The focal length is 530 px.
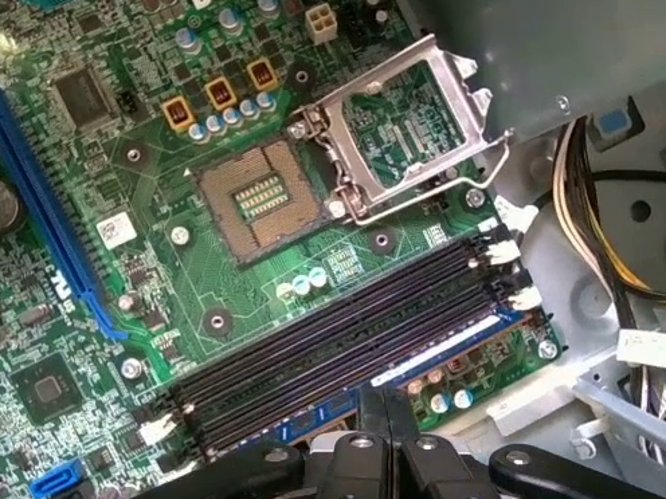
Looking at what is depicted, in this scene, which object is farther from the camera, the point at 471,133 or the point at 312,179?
the point at 312,179

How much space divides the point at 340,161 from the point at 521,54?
78 mm

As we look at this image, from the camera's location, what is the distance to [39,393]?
21.3 centimetres

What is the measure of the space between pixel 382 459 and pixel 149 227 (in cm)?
14.5

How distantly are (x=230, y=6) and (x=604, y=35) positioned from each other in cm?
14.7

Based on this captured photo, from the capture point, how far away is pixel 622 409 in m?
0.193

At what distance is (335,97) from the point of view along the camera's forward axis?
0.207 metres

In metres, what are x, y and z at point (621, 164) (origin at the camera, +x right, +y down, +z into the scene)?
(0.131, -0.039, 0.235)

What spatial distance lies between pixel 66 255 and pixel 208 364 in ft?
0.226

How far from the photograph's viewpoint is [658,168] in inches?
9.31

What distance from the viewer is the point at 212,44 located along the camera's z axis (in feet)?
0.701

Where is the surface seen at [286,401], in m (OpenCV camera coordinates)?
(-0.018, 0.061, 0.213)

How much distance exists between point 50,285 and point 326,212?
114mm

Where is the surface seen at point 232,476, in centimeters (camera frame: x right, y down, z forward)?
(-1.8, 4.2, 9.9)

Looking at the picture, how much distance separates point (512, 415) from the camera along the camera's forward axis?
0.751 ft

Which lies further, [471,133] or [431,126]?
[431,126]

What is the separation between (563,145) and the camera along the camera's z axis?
212mm

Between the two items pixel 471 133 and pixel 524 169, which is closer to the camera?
pixel 471 133

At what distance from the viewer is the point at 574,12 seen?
13.2cm

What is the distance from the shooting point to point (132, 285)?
21.5cm

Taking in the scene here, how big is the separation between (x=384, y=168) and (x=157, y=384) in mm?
128
